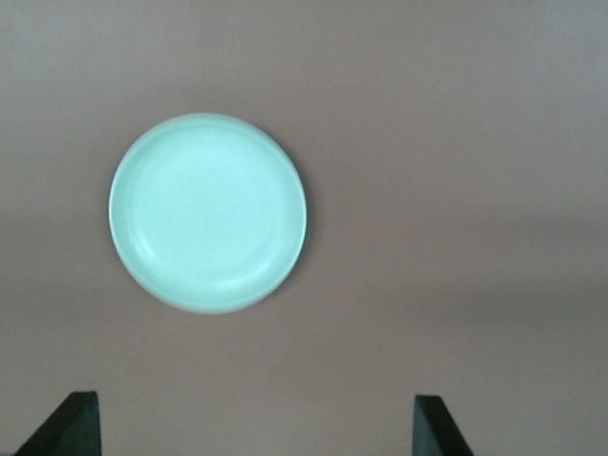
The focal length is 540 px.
Question: What would you say the width of the green plate is? Give it in centimetres.
Answer: Probably around 20.1 centimeters.

Question: Quick one: depth of the green plate? Give it in centimetres.
Answer: It's roughly 55.2 centimeters from the lens.

